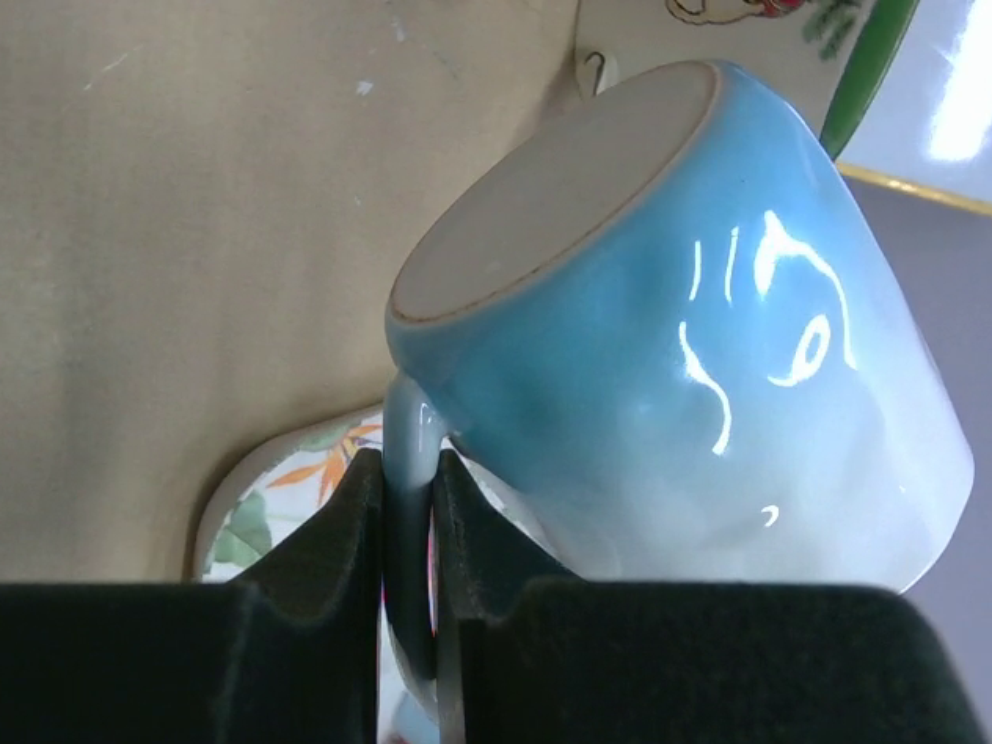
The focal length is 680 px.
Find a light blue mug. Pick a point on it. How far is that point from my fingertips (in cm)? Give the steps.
Where the fingertips would meet: pixel (408, 457), depth ≈ 15.0 cm
Light blue mug: pixel (660, 352), depth ≈ 9.7 cm
Ahead = object depth - fingertip depth = 9.7 - 15.0 = -5.3 cm
Right of the fingertips ≈ 3.6 cm
Down from the fingertips ≈ -2.0 cm
Total distance = √(ahead² + right² + down²) = √((-5.3)² + 3.6² + (-2.0)²) = 6.7 cm
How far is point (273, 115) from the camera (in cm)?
19.8
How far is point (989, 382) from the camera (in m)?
0.525
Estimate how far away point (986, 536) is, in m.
0.545
